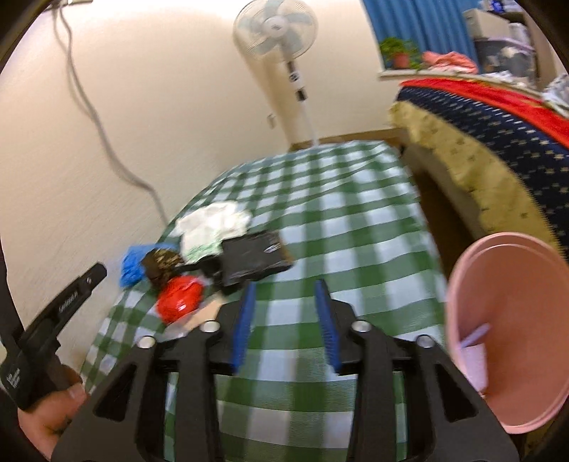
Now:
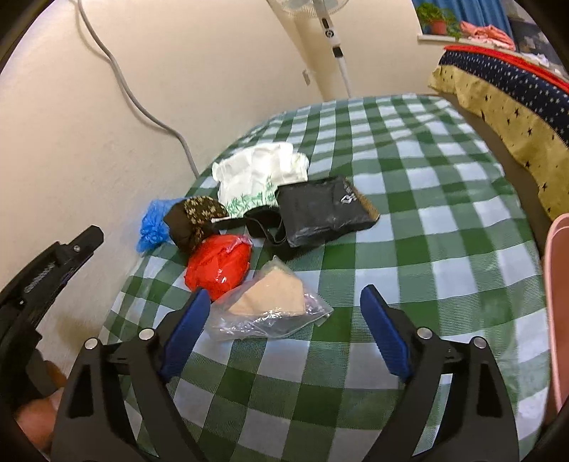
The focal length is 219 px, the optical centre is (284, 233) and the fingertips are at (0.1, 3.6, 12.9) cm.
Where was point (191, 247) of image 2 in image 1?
[161, 284]
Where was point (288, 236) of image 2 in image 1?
[225, 277]
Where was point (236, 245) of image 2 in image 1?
[191, 284]
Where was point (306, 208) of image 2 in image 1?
[240, 256]
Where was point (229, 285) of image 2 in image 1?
[186, 311]
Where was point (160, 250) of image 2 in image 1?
[138, 286]
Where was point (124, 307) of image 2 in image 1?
[110, 329]
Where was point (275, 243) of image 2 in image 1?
[216, 283]
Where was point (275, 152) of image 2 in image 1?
[222, 212]
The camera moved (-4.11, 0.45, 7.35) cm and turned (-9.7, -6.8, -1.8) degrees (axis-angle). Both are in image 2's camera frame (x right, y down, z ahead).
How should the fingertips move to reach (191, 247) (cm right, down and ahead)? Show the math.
Same point in image 1: (161, 284)
Lens distortion: too large to triangulate
Depth ≈ 19.8 cm
Right of the camera ≈ -8.9 cm
Down from the camera ≈ 1.3 cm
Offset = (right, down, depth) - fingertips = (-8.9, 1.3, 19.8) - (0.1, 3.6, 12.9) = (-9.0, -2.3, 6.9) cm
Would the fingertips close on that exact spot? no
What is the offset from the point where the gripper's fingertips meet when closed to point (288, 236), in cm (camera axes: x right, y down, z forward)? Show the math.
Same point in image 1: (225, 277)
Lens distortion: too large to triangulate
Depth ≈ 17.7 cm
Right of the camera = (x - centre x) * depth / focal length = (288 - 284) * 17.7 / 219 = 0.3 cm
Down from the camera = (y - centre y) * depth / focal length = (236 - 233) * 17.7 / 219 = 0.2 cm
Offset = (right, down, depth) - fingertips = (0.3, 0.2, 17.7) - (0.1, 3.6, 12.9) = (0.2, -3.4, 4.8) cm
Would the fingertips close on that exact spot? no
